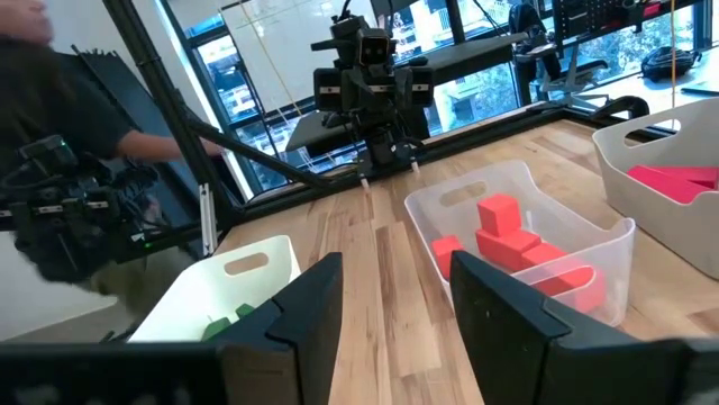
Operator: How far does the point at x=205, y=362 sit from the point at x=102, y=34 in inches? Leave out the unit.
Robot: 140.3
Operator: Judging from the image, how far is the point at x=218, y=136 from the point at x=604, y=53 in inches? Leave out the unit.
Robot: 144.7
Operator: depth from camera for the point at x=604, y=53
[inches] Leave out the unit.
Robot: 126.4
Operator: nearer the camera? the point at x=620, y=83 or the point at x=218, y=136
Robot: point at x=218, y=136
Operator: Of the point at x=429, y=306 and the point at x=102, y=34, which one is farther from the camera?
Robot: point at x=102, y=34
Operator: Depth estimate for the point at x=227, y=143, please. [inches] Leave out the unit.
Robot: 28.6
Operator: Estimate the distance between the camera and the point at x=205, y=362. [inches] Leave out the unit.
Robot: 1.4
